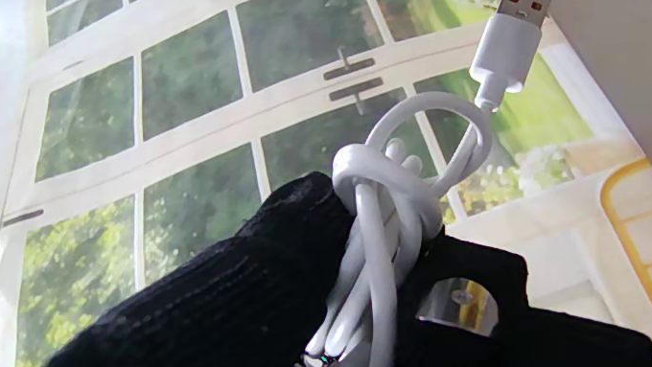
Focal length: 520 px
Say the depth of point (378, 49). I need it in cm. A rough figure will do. 67 cm
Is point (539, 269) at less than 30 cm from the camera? no
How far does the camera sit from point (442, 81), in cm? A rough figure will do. 62 cm
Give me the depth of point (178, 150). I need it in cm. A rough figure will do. 68 cm
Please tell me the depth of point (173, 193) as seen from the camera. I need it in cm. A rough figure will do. 65 cm
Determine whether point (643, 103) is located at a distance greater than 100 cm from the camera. no
